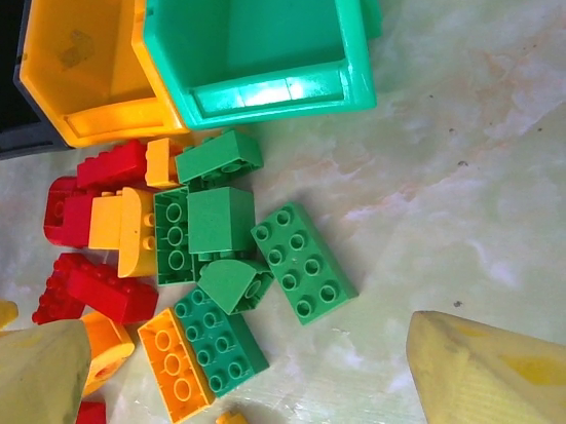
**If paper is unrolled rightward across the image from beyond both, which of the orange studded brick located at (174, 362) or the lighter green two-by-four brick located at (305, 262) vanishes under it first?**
the orange studded brick

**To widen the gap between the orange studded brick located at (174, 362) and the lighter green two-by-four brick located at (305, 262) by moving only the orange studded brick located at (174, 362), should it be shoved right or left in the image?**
left

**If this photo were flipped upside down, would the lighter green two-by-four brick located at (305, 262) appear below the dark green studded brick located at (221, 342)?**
yes

